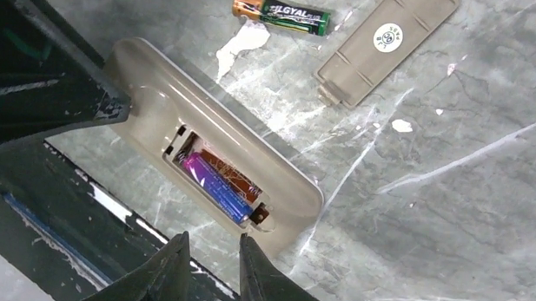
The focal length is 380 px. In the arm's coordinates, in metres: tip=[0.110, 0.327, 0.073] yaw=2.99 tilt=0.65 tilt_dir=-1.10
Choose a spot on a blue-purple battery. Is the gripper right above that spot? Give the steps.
Blue-purple battery: at (206, 176)
Going straight down, the gripper lands at: (245, 209)
Error right in the picture ≈ -0.023 m
Error up in the picture ≈ 0.013 m
Picture right, in the arm's axes = (cos(yaw), sin(yaw)) = (cos(2.99), sin(2.99)) = (-0.989, 0.151)
Picture up, in the arm's axes = (-sin(yaw), cos(yaw)) = (-0.151, -0.989)
Move = error right × picture right + error up × picture up = -0.023 × (-0.989, 0.151) + 0.013 × (-0.151, -0.989) = (0.021, -0.016) m
Target = tip + move = (0.110, 0.327) + (0.021, -0.016) = (0.131, 0.311) m
Distance to move = √(0.021² + (-0.016)²) = 0.026 m
Lined up (within 0.02 m)? 0.026 ≥ 0.02, so no
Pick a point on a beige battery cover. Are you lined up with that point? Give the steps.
Beige battery cover: at (416, 9)
Going straight down, the gripper lands at: (245, 209)
Error right in the picture ≈ 0.062 m
Error up in the picture ≈ 0.087 m
Picture right, in the arm's axes = (cos(yaw), sin(yaw)) = (cos(2.99), sin(2.99)) = (-0.989, 0.151)
Picture up, in the arm's axes = (-sin(yaw), cos(yaw)) = (-0.151, -0.989)
Move = error right × picture right + error up × picture up = 0.062 × (-0.989, 0.151) + 0.087 × (-0.151, -0.989) = (-0.074, -0.077) m
Target = tip + move = (0.110, 0.327) + (-0.074, -0.077) = (0.036, 0.250) m
Distance to move = √((-0.074)² + (-0.077)²) = 0.107 m
Lined up (within 0.02 m)? 0.107 ≥ 0.02, so no
